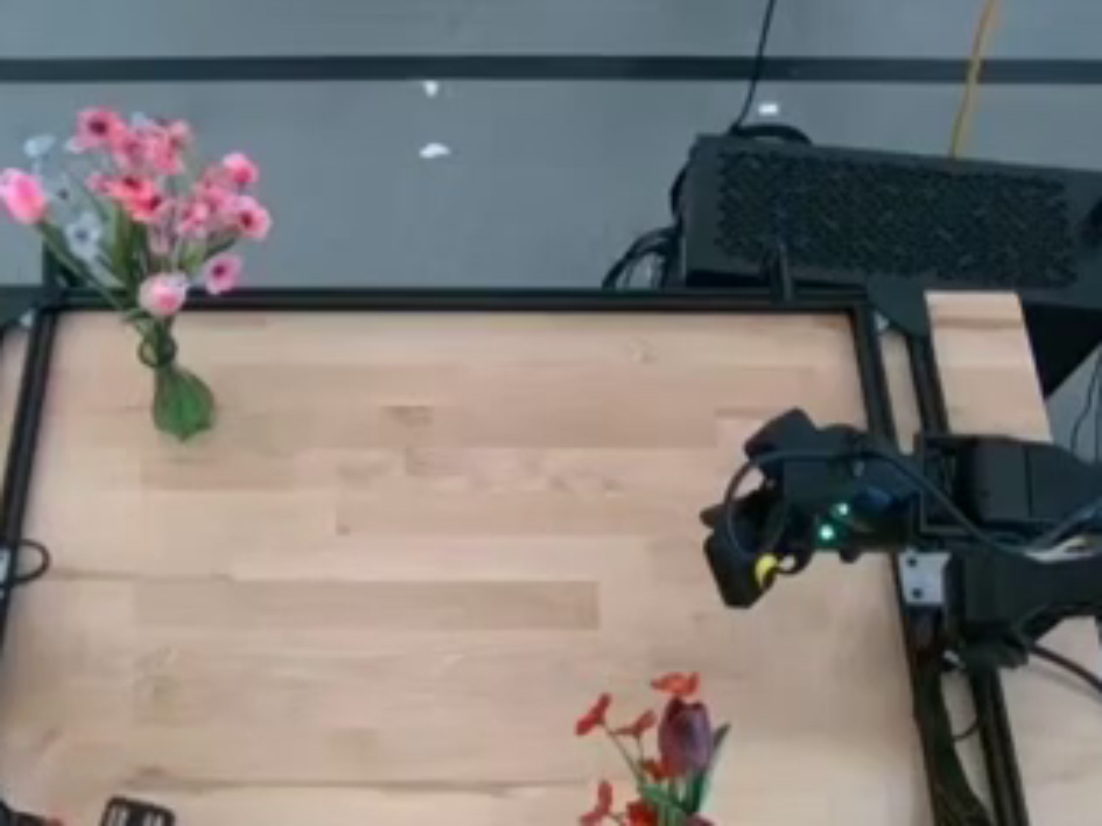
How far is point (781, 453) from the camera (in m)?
0.81
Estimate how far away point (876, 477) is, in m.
0.73
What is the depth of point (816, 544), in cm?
84.2
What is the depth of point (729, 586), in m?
0.83
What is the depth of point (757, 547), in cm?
83.3
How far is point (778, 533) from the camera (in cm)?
85.9
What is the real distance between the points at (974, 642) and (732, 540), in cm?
25.0
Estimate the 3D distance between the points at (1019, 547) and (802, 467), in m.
0.15
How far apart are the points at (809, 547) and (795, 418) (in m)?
0.10
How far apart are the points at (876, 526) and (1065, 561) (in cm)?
22.3
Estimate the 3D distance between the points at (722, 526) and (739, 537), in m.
0.02
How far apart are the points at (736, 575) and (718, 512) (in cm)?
10.5
